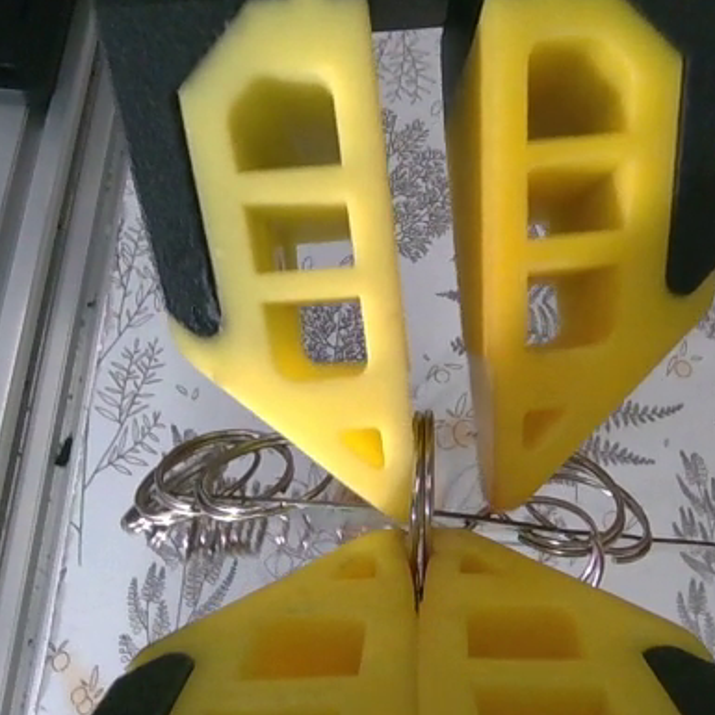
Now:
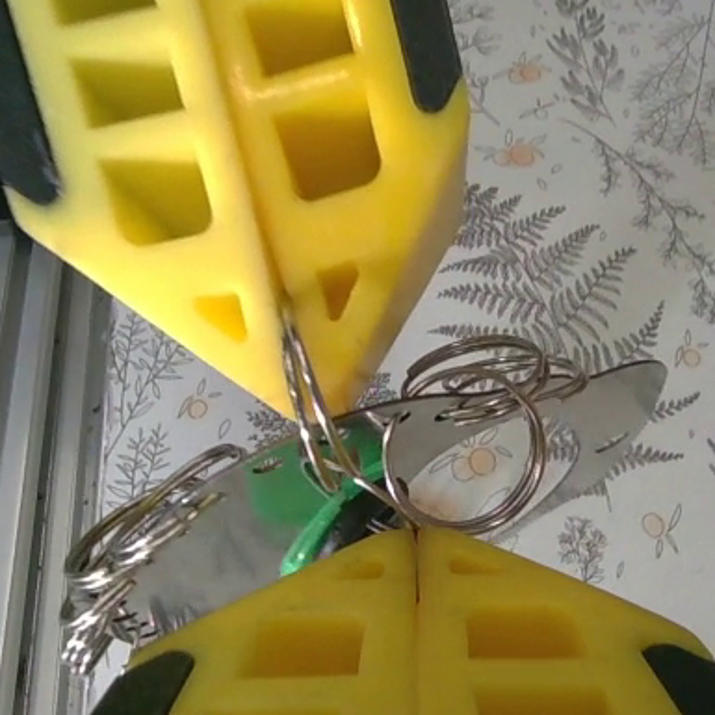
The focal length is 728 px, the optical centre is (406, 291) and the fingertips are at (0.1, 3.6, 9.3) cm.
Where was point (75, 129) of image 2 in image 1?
[242, 272]
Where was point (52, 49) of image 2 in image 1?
[227, 193]
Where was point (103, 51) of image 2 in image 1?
[278, 200]
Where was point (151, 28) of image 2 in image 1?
[331, 185]
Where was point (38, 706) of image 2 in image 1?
[6, 585]
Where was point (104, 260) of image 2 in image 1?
[255, 390]
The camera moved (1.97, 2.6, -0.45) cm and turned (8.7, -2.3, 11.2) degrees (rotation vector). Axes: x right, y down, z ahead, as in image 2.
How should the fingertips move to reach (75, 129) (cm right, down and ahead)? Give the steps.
Match in image 1: (242, 272)
Lens distortion: small
Without the rotation = (242, 272) rotated by (-8.7, 2.3, -11.2) degrees = (281, 412)
Shift in y = 412 - 129 = 283 px
Pixels from centre = 412 - 291 = 121 px
Depth = (focal length · move down - pixels from centre · move ahead) / shift = (728 · 2.6 - 121 · (-0.45)) / 283 = (1892.8 - (-54.45)) / 283 = 1947.25 / 283 = 6.9 cm
Right of the camera = (x - centre x) · depth / focal length = (75 - 406) · 6.9 / 728 = -3.1 cm
Down from the camera = (y - centre y) · depth / focal length = (129 - 291) · 6.9 / 728 = -1.5 cm
From the fingertips = (right, down, depth) - fingertips = (-3.1, -1.5, 6.9) - (0.1, 3.6, 9.3) = (-3.2, -5.1, -2.4) cm
If I closed now, would that point be between the fingertips? no
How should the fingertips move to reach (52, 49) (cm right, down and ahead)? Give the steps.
Match in image 1: (227, 193)
Lens distortion: small
Without the rotation = (227, 193) rotated by (-8.7, 2.3, -11.2) degrees = (254, 337)
Shift in y = 337 - 49 = 288 px
Pixels from centre = 337 - 291 = 46 px
Depth = (focal length · move down - pixels from centre · move ahead) / shift = (728 · 2.6 - 46 · (-0.45)) / 288 = (1892.8 - (-20.7)) / 288 = 1913.5 / 288 = 6.6 cm
Right of the camera = (x - centre x) · depth / focal length = (52 - 406) · 6.6 / 728 = -3.2 cm
Down from the camera = (y - centre y) · depth / focal length = (49 - 291) · 6.6 / 728 = -2.2 cm
From the fingertips = (right, down, depth) - fingertips = (-3.2, -2.2, 6.6) - (0.1, 3.6, 9.3) = (-3.3, -5.8, -2.7) cm
If I closed now, would that point be between the fingertips? no
